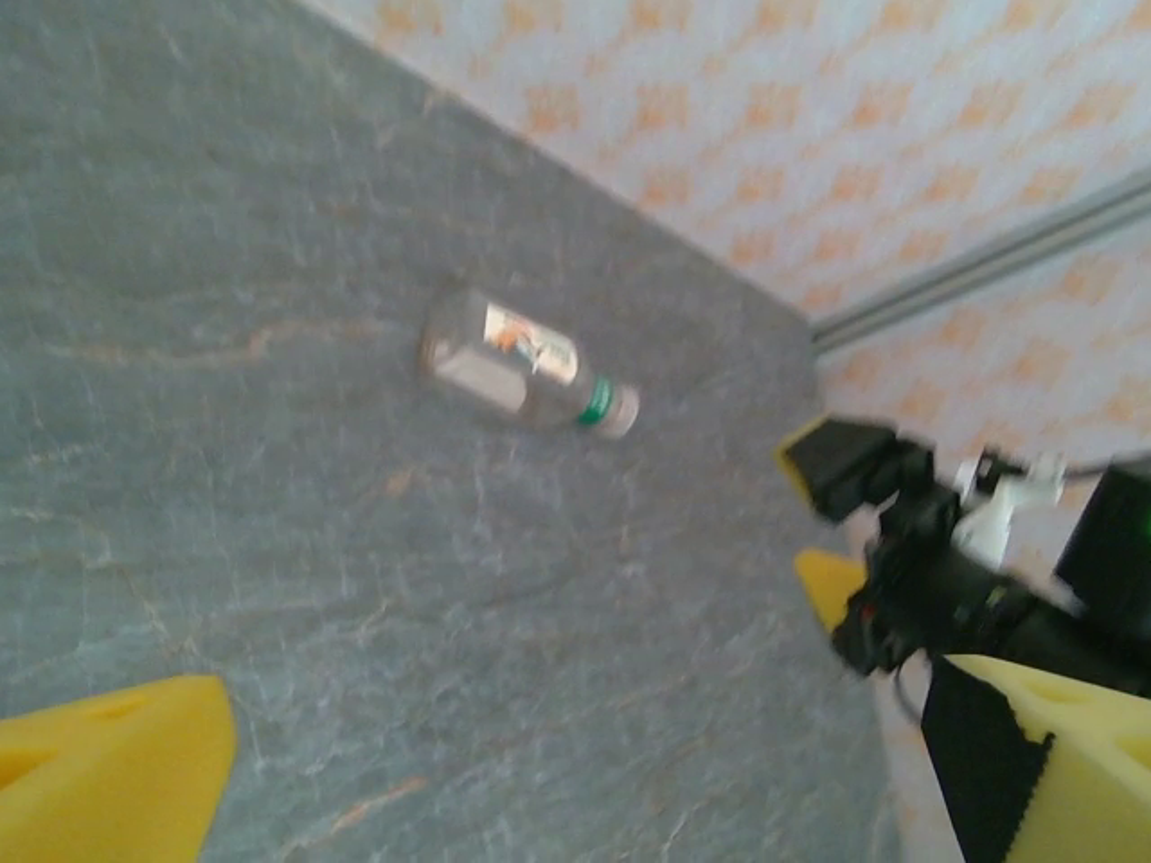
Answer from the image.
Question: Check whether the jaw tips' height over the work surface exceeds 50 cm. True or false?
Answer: false

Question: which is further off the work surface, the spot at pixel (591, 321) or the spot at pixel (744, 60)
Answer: The spot at pixel (744, 60) is higher.

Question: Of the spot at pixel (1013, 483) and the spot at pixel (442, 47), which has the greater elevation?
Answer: The spot at pixel (1013, 483) is higher.

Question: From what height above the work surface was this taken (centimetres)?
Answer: The camera is at 37.5 cm.

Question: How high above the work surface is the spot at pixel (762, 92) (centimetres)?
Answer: Its height is 16.2 cm.

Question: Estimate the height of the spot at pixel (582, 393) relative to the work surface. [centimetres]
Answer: It's 4.9 cm up.

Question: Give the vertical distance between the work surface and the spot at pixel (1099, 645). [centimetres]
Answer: It's 29.0 cm up.

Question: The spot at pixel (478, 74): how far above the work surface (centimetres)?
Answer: It's 2.4 cm up.

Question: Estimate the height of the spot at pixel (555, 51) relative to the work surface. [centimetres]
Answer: It's 7.9 cm up.

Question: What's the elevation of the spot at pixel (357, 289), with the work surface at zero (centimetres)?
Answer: It's 0.0 cm up.

